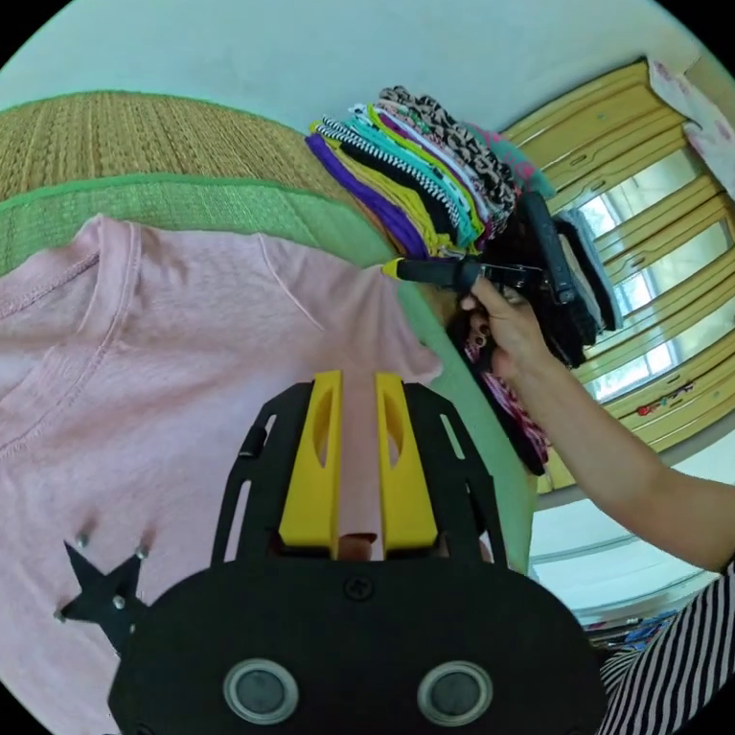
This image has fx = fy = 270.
Q1. When you look at this picture and think about how far things are from the camera, which would you say is nearer, the point at (368, 454) or the point at (325, 236)?
A1. point at (368, 454)

Q2. Can you tell how far the point at (248, 276) is from the camera? I need it in inches. Number only.
A2. 9.0

Q3. distance from camera to the point at (413, 252)? I need it in inches. Number only.
A3. 19.5

Q4. How far are the point at (325, 236) and the point at (217, 444) from each other? I need it in inches. Number only.
A4. 12.3

